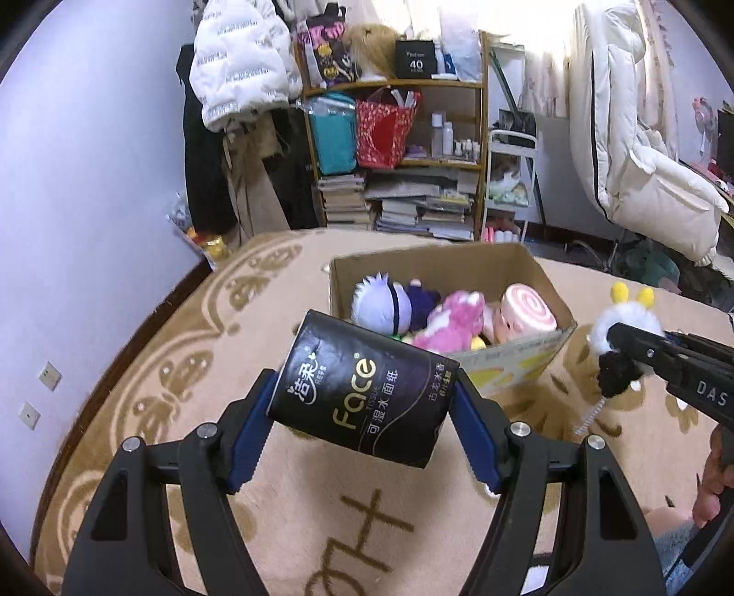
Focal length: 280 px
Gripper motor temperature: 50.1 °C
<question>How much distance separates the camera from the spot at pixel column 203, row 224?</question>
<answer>100.3 cm</answer>
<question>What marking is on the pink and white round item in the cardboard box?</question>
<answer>It has a pink and white swirl on it.</answer>
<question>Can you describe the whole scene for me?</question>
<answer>A black gripper is holding a dark tissue pack above a beige patterned floor covering, with a cardboard box of soft toys just behind it. At the back there is a shelf full of bags, bottles and stacked papers, with coats hanging to its left and a white padded chair to its right. A second gripper at the right is by a fluffy white and black toy with yellow parts on top.</answer>
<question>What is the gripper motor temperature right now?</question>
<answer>The gripper motor temperature is 50.1 °C.</answer>
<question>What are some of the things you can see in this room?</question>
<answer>Tissue pack, box of soft toys, shelf, bags, hanging coats, white padded chair, grippers</answer>
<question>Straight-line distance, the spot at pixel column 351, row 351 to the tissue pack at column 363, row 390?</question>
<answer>1.5 cm</answer>
